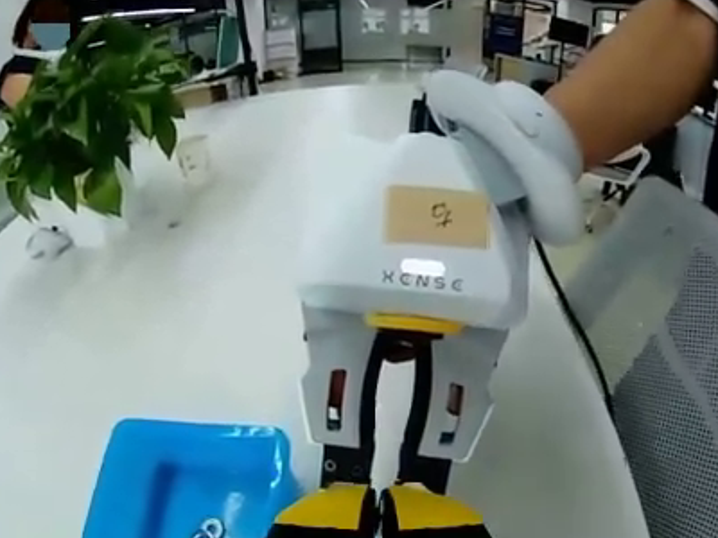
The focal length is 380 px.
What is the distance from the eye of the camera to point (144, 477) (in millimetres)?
199

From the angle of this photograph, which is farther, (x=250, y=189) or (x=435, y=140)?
(x=250, y=189)

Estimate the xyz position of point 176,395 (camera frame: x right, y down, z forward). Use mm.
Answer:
(-152, 100, 275)

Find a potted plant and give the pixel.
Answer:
(72, 119)

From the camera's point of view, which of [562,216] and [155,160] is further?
[155,160]

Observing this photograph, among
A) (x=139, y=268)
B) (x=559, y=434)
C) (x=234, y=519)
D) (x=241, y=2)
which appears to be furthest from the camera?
(x=241, y=2)

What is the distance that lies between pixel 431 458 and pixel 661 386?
25.6cm

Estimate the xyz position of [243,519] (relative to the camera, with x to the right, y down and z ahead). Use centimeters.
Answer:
(-7.5, 15.3, 19.0)

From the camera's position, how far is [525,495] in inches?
7.59

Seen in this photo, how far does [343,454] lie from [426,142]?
0.126m

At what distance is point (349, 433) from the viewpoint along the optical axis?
0.487 ft

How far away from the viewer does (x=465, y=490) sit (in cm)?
20.3

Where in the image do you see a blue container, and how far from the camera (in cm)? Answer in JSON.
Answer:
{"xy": [142, 511], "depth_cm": 18.2}

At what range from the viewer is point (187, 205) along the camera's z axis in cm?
57.7

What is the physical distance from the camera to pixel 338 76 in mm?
5386

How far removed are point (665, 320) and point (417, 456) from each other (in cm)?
27.7

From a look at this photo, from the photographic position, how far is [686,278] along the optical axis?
0.233 m

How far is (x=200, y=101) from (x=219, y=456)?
116.36 inches

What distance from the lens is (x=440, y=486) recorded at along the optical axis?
14.2 centimetres
